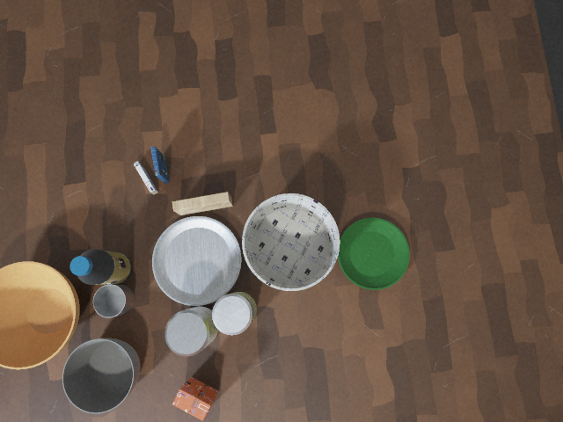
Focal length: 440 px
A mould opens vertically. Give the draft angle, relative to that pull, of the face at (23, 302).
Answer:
44°
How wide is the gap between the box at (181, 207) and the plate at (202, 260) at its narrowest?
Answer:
0.9 cm
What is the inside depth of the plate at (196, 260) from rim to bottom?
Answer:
1.2 cm
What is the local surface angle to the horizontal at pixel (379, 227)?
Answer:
26°
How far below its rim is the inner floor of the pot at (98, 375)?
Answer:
6.9 cm
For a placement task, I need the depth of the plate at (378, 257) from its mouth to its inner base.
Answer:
1.2 cm
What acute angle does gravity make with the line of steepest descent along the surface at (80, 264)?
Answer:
90°
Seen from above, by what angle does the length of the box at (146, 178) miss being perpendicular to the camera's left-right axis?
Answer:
30°
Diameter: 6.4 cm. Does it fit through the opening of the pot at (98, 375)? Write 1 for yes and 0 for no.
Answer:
1
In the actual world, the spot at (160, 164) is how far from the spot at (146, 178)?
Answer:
4.8 cm
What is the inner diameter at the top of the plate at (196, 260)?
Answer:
16.4 cm
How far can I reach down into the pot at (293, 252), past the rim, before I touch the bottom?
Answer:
11.4 cm
